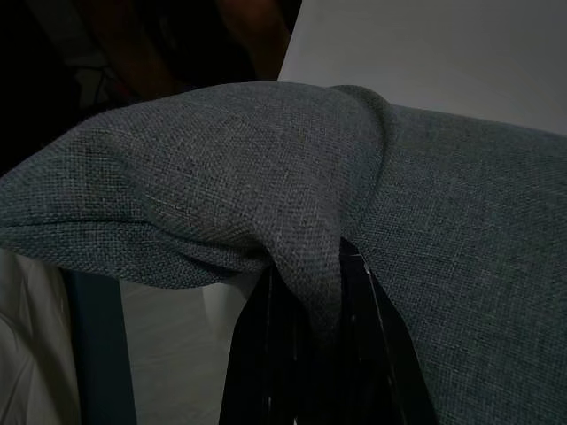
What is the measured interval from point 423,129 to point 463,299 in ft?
0.231

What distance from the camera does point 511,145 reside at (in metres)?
0.130

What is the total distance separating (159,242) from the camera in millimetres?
88

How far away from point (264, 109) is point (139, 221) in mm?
46

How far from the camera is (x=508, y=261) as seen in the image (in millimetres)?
99

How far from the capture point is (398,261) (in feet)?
0.335

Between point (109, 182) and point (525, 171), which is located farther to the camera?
point (525, 171)

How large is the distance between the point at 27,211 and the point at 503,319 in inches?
4.66

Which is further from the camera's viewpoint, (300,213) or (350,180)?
(350,180)

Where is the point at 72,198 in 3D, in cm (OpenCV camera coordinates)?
(-5.1, -0.3, 8.4)

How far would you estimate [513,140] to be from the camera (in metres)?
0.132

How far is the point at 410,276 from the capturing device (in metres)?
0.099

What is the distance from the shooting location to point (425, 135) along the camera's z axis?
0.136 meters

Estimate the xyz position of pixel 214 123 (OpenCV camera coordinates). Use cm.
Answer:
(-1.8, -2.2, 9.0)

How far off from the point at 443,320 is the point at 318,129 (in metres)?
0.062

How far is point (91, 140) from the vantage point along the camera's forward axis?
0.280ft
